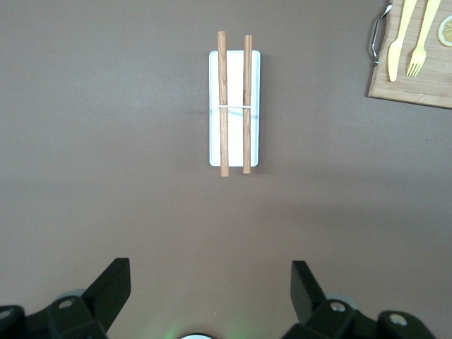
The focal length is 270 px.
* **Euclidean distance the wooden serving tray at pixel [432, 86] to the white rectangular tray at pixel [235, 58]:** 403mm
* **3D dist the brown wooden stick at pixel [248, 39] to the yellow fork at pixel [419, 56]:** 347mm
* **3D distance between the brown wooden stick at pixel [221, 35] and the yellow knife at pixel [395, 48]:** 354mm
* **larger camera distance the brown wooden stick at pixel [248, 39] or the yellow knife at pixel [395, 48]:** the yellow knife
